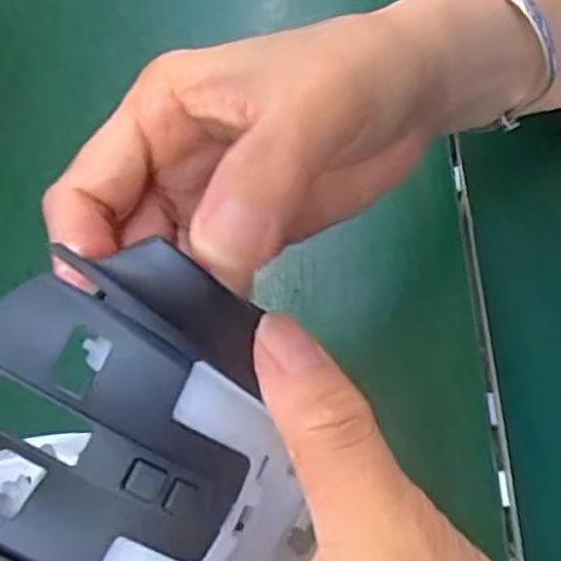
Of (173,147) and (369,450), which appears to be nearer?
(369,450)

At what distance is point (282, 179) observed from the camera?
6.58 inches

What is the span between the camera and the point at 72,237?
0.19 meters

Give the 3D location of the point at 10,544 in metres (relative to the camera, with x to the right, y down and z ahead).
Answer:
(-0.055, 0.053, 0.159)

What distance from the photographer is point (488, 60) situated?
0.25m

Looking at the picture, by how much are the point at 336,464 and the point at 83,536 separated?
54 millimetres

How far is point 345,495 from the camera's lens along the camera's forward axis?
0.521ft

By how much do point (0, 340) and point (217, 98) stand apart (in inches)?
3.19

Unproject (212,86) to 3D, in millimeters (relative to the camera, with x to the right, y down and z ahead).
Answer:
(-18, -51, 196)

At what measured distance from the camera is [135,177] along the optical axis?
0.20 m

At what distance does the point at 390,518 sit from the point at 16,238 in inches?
9.87

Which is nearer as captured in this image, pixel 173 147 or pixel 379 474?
pixel 379 474

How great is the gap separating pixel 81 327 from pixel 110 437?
0.079 ft

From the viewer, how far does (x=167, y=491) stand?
15.9 centimetres

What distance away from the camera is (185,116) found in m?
0.20

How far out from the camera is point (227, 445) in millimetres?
169

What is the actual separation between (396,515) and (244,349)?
0.05m

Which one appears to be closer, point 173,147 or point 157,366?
point 157,366

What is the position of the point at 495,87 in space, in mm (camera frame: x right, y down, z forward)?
(74, -67, 259)

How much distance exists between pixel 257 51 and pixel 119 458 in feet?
0.36

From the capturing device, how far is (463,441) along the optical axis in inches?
12.79
